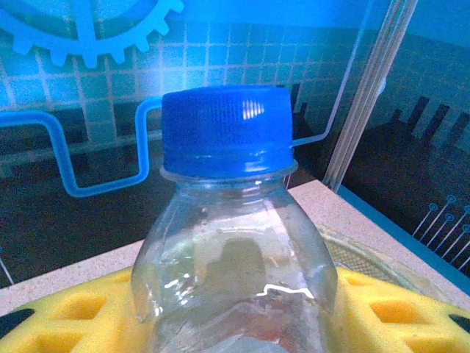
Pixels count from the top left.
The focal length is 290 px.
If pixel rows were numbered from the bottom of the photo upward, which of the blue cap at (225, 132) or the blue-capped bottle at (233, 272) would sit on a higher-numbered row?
The blue cap.
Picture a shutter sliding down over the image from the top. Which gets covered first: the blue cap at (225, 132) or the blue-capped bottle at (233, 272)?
The blue cap.
